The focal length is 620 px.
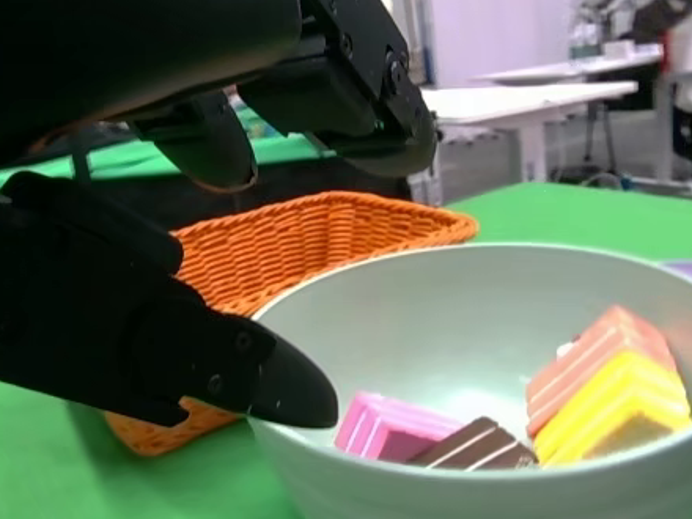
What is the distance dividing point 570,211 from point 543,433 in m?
0.471

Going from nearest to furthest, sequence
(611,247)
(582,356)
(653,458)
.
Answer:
(653,458)
(582,356)
(611,247)

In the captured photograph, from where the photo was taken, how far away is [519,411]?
34.1 centimetres

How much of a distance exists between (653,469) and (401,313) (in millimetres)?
188

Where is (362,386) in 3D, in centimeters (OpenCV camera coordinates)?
(0.9, 6.8, 34.3)

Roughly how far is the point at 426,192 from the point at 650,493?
3.415 ft

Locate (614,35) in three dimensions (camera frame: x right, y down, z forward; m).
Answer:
(1.141, -0.955, 2.622)

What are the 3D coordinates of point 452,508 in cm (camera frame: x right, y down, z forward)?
(3.0, 7.1, 18.2)

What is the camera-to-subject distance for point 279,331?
12.37 inches

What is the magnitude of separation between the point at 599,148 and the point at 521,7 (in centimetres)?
100.8

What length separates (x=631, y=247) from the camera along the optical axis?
583mm

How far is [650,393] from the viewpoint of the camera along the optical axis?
24.6 centimetres

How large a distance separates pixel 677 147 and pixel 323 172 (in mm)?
2535

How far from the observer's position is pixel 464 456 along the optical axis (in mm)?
240

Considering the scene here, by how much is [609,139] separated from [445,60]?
101.6 centimetres

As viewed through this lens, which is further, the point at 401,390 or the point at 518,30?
the point at 518,30

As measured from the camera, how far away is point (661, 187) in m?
2.859

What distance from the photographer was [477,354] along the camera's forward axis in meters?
0.356

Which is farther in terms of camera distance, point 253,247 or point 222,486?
point 253,247

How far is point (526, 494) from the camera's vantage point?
17.6 centimetres

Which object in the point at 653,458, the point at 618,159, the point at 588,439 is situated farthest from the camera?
the point at 618,159

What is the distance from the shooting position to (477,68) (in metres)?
3.675

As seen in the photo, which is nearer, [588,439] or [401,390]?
[588,439]
